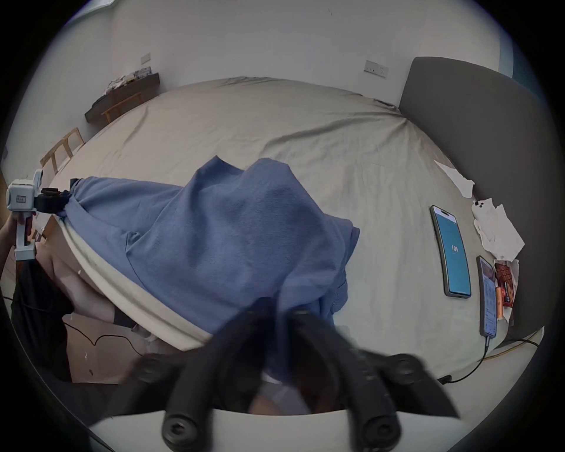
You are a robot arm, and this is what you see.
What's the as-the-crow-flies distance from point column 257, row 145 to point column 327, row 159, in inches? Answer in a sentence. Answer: Point column 257, row 145 and point column 327, row 159 sit about 5.1 in from each other.
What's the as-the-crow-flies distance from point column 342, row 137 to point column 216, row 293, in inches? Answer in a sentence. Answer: Point column 342, row 137 and point column 216, row 293 sit about 15.3 in from each other.
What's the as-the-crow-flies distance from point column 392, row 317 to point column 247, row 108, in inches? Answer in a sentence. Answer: Point column 392, row 317 and point column 247, row 108 sit about 23.3 in from each other.
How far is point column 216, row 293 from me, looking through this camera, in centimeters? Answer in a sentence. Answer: Point column 216, row 293 appears at a camera distance of 12.5 cm.
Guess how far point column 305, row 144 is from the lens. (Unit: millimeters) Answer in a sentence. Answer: Point column 305, row 144 lies at roughly 300 mm from the camera.
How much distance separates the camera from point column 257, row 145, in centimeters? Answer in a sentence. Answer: From the lens, point column 257, row 145 is about 28.5 cm away.
